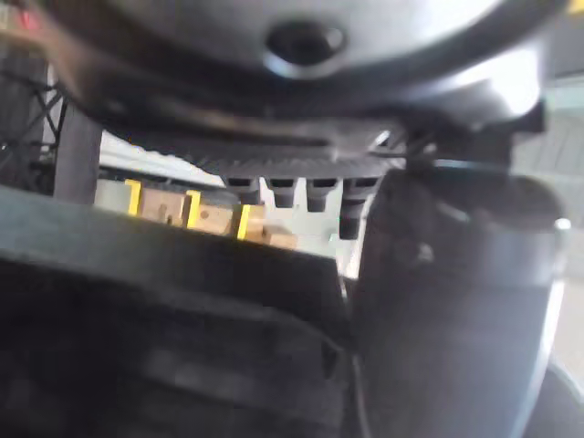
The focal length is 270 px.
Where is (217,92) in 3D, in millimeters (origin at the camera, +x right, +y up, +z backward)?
(-14, 23, -44)

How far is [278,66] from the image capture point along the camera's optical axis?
41 millimetres

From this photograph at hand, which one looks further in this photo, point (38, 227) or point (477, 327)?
point (38, 227)

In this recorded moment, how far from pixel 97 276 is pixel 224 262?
0.04 metres

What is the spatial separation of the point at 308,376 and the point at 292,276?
0.04 m

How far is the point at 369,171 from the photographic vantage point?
63 millimetres

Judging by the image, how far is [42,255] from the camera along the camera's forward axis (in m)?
0.08

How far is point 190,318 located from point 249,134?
6.7cm

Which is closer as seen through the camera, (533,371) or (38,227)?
(533,371)

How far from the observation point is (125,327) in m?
0.09

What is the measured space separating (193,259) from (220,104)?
53mm

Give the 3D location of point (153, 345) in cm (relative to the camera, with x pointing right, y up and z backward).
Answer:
(-4.9, -3.6, -8.8)

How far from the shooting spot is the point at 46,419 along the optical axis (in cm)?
7.7

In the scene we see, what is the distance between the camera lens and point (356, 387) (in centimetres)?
5.9

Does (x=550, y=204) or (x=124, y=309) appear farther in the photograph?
(x=124, y=309)

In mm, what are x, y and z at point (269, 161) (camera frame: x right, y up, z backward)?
(-8, 16, -60)

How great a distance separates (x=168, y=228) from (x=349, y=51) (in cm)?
8.1

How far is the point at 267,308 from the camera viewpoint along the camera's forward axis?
7.6cm

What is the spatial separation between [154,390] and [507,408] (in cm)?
9.4

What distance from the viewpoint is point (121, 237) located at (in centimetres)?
8.7

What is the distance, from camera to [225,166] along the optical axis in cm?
6.3
